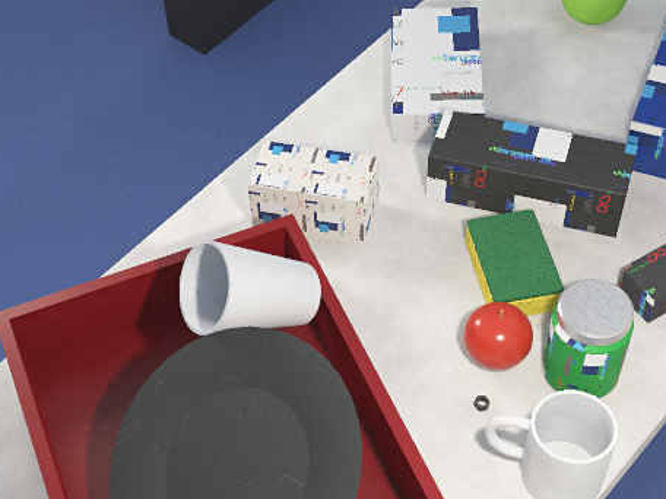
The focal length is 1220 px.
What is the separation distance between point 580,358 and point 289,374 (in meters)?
0.260

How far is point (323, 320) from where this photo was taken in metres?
1.148

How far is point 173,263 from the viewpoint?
1.148 m

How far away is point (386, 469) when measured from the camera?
1.086 m

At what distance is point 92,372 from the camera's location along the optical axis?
1.158 meters

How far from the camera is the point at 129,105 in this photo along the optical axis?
268.8 cm

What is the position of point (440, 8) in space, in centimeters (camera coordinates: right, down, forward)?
(12.7, -28.8, 148.0)

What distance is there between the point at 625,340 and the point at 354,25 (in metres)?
1.867

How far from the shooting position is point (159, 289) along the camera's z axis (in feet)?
3.831

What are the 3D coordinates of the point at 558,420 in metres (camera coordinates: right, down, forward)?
(0.196, 0.149, 1.072)

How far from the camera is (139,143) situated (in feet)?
8.573

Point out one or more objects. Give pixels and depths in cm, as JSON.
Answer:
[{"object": "sponge", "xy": [513, 261], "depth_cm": 119.1}]

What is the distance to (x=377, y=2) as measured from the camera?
9.445 feet
